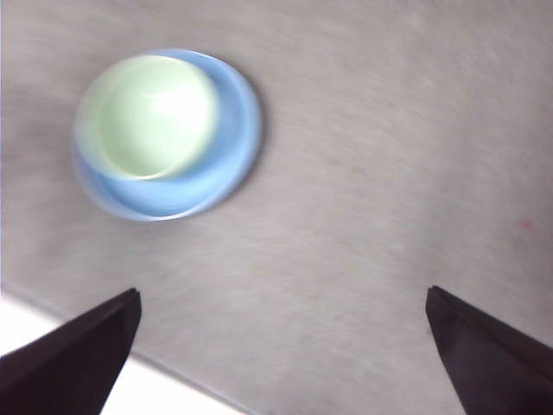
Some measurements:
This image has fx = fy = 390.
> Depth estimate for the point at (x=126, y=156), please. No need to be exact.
around 42 cm
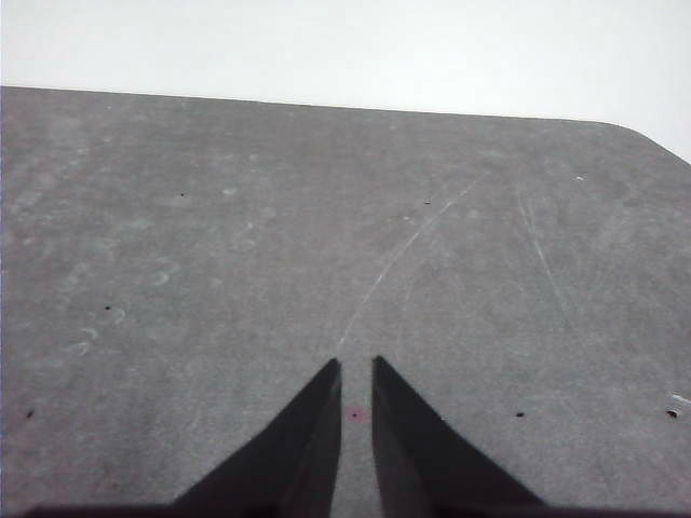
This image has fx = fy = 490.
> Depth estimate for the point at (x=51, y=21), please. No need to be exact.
around 60 cm
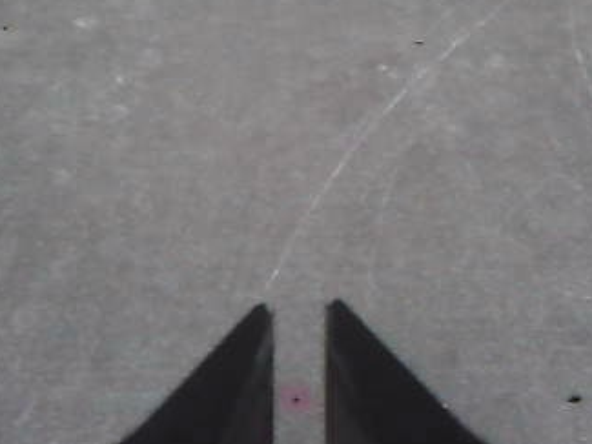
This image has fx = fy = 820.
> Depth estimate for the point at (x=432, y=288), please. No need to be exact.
around 31 cm
